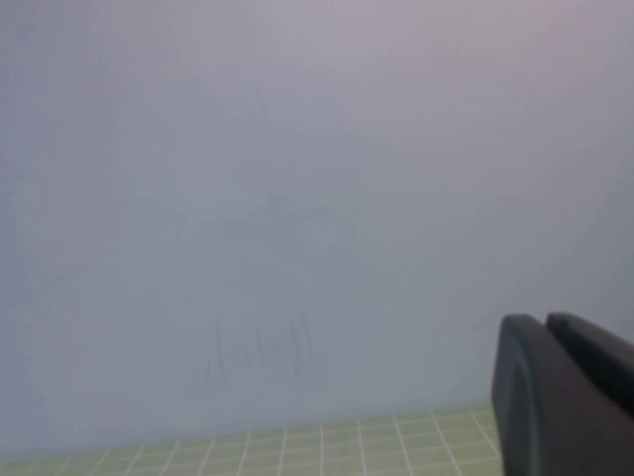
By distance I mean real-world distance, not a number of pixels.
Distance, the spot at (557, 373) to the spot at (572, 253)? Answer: 73.0 cm
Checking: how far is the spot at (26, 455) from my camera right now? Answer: 83.4 cm
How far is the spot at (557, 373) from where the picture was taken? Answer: 8.1 cm
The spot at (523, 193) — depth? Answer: 73.9 cm
